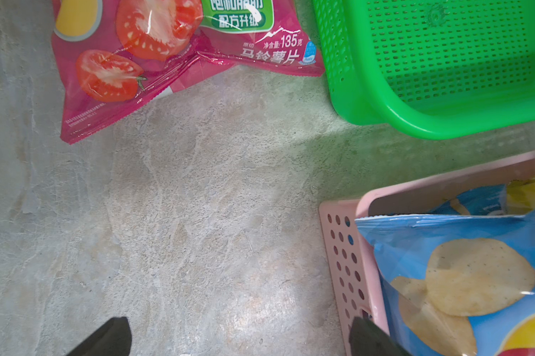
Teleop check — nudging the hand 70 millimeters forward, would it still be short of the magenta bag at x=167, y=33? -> Yes
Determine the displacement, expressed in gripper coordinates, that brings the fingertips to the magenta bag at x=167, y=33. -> Left 0.046 meters, up 0.102 meters, forward 0.111 meters
